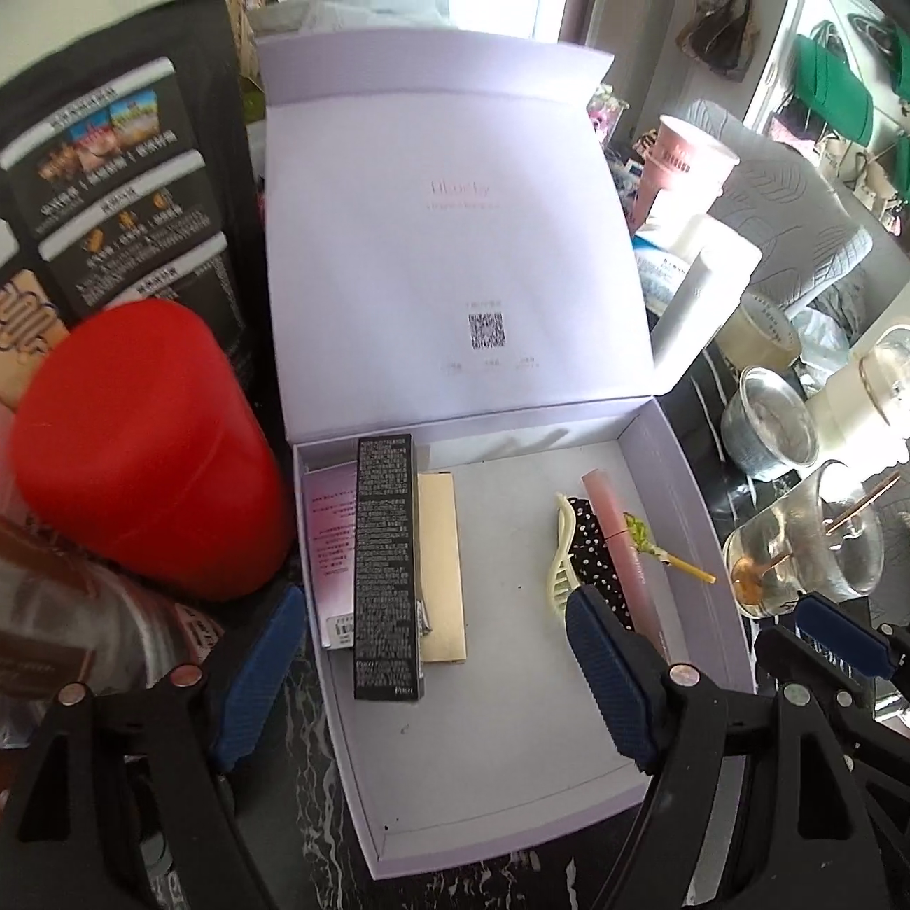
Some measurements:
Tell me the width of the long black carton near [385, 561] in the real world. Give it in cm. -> About 2.6 cm.
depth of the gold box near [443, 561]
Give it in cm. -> About 21.2 cm.
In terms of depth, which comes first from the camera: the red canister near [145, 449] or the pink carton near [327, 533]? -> The red canister.
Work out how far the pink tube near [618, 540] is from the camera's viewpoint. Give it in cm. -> About 22.7 cm.
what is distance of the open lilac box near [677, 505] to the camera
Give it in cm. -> About 23.7 cm.
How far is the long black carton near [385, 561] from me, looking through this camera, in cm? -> About 17.3 cm.
